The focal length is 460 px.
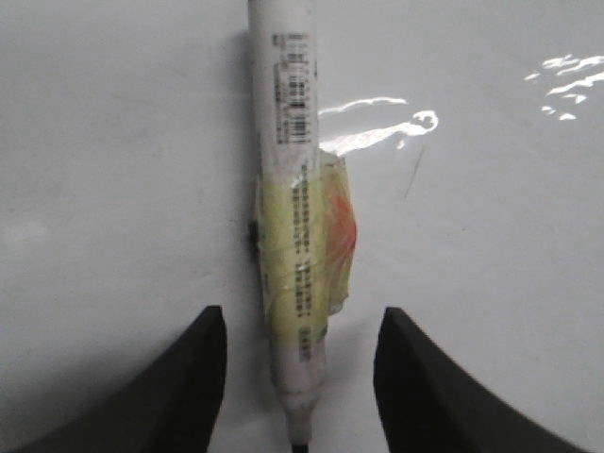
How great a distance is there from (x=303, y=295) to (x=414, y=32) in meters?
0.086

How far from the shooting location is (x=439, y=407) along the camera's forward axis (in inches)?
2.90

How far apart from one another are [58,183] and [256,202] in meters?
0.059

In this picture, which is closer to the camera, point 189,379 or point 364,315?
point 189,379

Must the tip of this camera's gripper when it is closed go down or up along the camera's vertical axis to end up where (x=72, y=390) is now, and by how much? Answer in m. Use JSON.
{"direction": "down", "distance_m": 0.023}

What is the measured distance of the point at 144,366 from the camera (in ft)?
0.477

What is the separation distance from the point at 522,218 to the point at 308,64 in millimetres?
92

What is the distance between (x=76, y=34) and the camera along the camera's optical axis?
129 millimetres

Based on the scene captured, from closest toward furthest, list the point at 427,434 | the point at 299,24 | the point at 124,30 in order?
the point at 427,434 → the point at 299,24 → the point at 124,30

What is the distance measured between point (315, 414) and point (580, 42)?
0.485 feet

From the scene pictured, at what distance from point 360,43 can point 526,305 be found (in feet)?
0.343

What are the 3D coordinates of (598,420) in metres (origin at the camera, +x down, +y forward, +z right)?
(0.080, 0.175, 0.111)

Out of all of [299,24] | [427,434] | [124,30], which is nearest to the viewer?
[427,434]

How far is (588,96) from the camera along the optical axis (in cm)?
15.2

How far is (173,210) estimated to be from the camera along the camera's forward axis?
13.9cm

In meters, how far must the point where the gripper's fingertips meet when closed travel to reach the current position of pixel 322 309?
0.012

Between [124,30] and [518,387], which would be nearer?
[124,30]

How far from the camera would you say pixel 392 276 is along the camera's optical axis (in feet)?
0.502

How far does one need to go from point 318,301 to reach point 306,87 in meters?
0.055

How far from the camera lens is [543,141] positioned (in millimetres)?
153

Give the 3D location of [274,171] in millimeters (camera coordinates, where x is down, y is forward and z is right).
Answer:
(-9, 115, -7)

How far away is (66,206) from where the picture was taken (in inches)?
5.31

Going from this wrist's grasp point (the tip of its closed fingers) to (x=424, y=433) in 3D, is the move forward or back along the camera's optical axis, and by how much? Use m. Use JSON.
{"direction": "back", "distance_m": 0.036}

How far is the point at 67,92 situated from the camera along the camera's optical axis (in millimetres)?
131

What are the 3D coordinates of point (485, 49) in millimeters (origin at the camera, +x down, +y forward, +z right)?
(-49, 145, 57)

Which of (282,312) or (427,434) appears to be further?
(282,312)

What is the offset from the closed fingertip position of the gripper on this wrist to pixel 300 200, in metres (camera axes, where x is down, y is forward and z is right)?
(-0.035, 0.000, 0.000)
